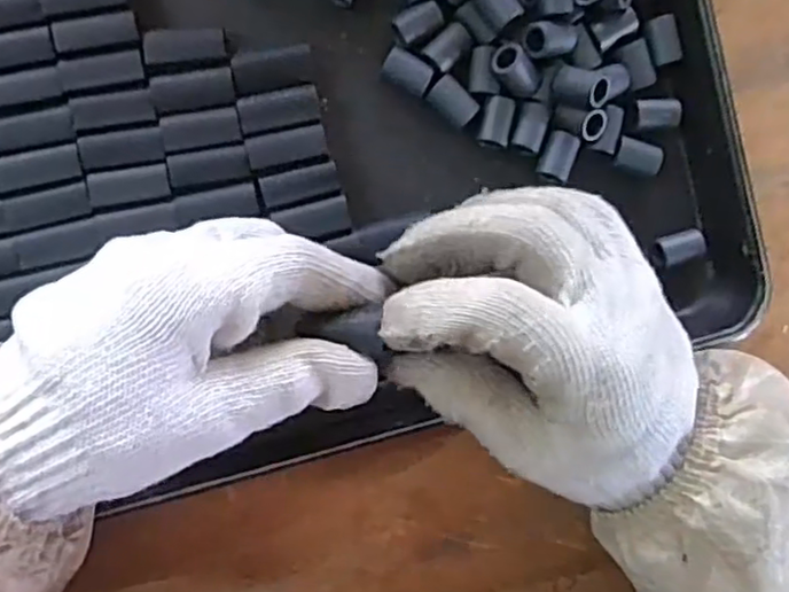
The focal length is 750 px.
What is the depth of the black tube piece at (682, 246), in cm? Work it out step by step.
Endpoints: (651, 257), (706, 241)
Actual size ≈ 2.5 cm
Size in pixels = √((706 - 651)² + (257 - 241)²) = 57 px
Distance from the camera = focal length · actual size / size in pixels = 750 · 2.5 / 57 = 32.9 cm
